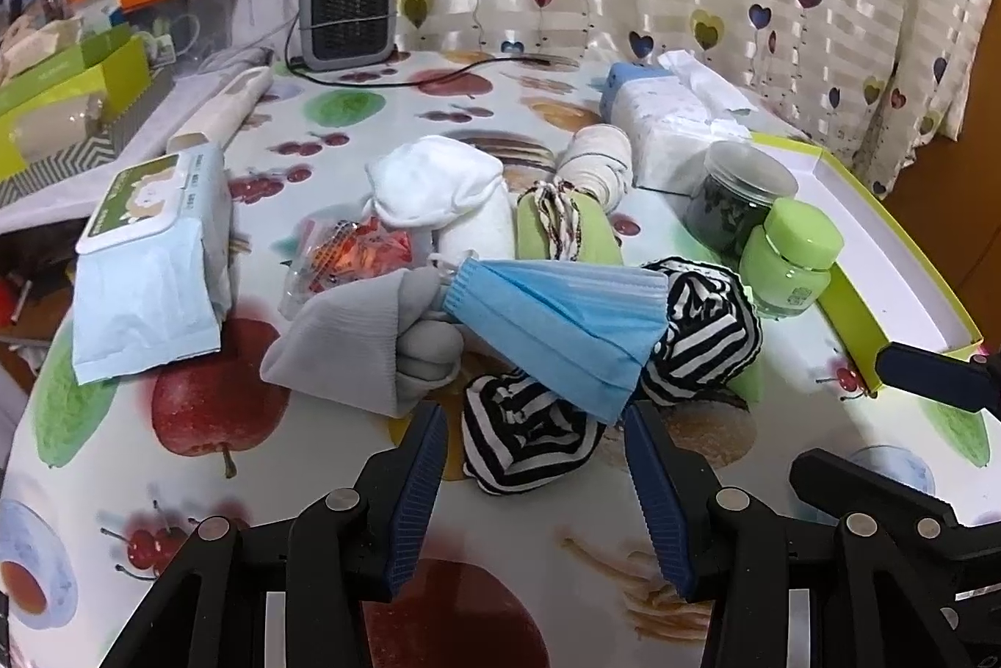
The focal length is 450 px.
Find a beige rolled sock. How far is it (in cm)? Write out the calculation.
Pixel: (598, 159)
Edges: (568, 144), (631, 182)
Apparent size = √((631 − 568)² + (182 − 144)²) = 74 px
Real size ≈ 4.9 cm
Distance from the camera = focal length × real size ÷ apparent size = 450 × 4.9 ÷ 74 = 29.8 cm
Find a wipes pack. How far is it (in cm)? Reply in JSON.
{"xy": [153, 251], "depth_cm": 15.2}
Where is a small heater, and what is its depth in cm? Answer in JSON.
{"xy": [348, 12], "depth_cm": 41.9}
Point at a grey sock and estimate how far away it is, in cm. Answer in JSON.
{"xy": [359, 340], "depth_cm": 16.2}
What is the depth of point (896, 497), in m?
0.080
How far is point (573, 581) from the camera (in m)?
0.145
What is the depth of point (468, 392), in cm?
17.3
